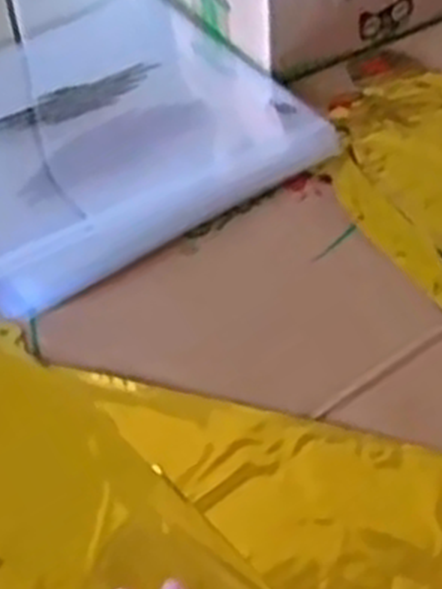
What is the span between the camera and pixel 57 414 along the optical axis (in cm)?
48.9

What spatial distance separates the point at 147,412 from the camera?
489 millimetres

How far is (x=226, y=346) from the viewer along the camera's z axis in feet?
1.716

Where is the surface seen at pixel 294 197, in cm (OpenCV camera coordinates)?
(4.2, -5.4, 59.2)

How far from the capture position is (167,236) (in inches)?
22.72

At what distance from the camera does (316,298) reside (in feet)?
1.775

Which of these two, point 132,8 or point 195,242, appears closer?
point 195,242

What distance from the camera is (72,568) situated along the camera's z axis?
1.432 feet

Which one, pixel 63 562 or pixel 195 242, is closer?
pixel 63 562

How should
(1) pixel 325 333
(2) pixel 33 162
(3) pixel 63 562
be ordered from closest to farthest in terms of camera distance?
(3) pixel 63 562, (1) pixel 325 333, (2) pixel 33 162

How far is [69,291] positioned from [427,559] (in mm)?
232

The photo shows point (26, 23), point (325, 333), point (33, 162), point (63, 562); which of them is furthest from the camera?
point (26, 23)

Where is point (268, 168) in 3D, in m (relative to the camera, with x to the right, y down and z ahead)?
(0.027, -0.070, 0.600)

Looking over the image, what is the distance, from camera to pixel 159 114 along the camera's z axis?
629mm

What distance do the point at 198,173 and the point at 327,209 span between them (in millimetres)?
76

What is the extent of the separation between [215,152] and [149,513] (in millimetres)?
237

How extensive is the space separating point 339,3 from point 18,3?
21.1 centimetres

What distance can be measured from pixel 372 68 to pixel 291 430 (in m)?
0.292

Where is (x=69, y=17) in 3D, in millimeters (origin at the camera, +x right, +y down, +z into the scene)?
(-101, -184, 722)

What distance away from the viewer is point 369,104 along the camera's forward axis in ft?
2.112

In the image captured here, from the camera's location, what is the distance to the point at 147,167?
599mm

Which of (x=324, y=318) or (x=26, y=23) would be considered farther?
(x=26, y=23)

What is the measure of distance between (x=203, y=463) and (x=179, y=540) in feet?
0.133
